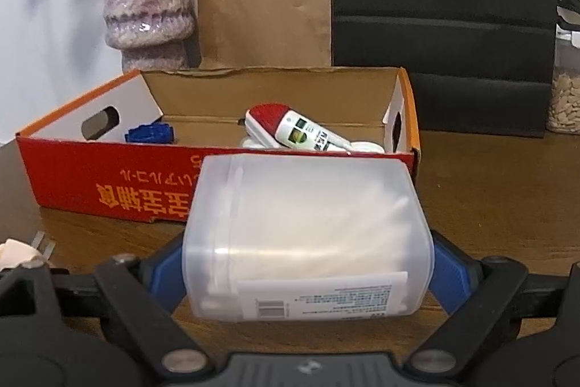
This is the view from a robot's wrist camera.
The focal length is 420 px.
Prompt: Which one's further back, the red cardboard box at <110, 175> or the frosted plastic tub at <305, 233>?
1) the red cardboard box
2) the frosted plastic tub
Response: 1) the red cardboard box

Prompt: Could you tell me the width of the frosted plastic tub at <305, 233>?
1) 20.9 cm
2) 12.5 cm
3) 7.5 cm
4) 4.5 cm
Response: 3) 7.5 cm

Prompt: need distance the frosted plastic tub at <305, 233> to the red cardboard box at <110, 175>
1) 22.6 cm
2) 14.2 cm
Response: 1) 22.6 cm

